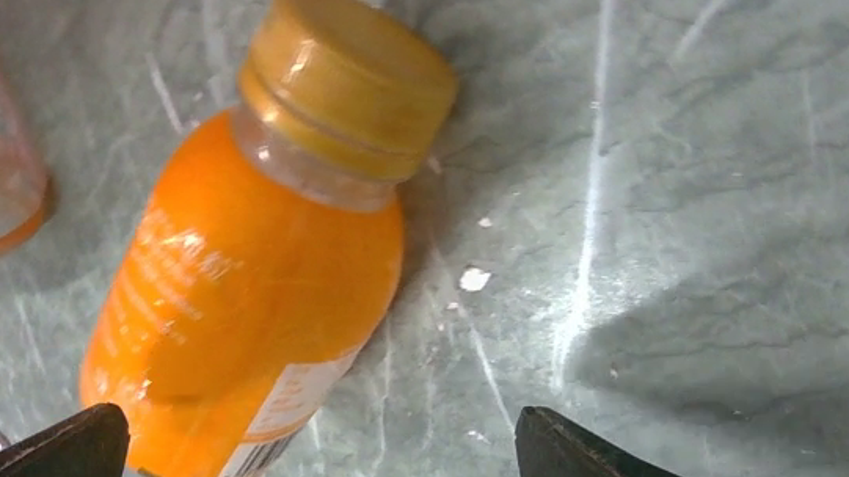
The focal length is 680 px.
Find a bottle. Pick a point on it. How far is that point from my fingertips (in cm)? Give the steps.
Where the fingertips would meet: at (321, 418), depth ≈ 14.9 cm
Bottle: at (259, 272), depth ≈ 13.3 cm
Forward = object depth − fingertip depth = 13.3 − 14.9 = -1.6 cm
Right of the fingertips ≈ -1.1 cm
Down from the fingertips ≈ -3.0 cm
Total distance = √(forward² + right² + down²) = √((-1.6)² + (-1.1)² + (-3.0)²) = 3.6 cm
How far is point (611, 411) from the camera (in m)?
0.156
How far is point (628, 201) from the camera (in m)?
0.132
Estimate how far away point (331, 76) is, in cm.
11.6
